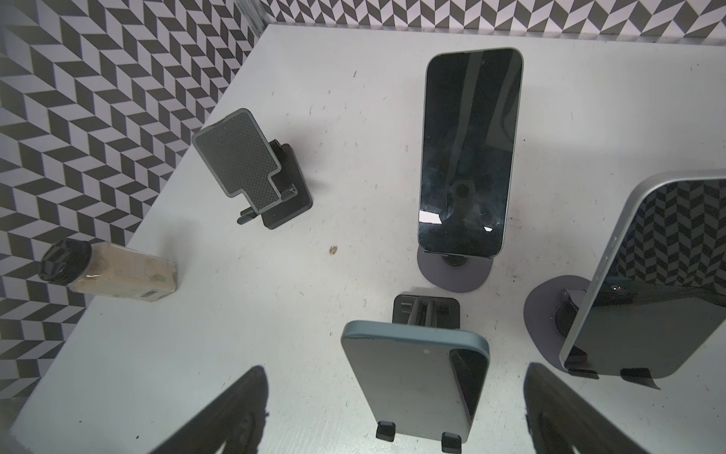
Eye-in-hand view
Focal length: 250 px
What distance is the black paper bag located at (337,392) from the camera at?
no black paper bag visible
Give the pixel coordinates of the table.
(275,314)
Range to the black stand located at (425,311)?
around 10.1 inches
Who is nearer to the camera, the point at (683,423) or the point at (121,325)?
the point at (683,423)
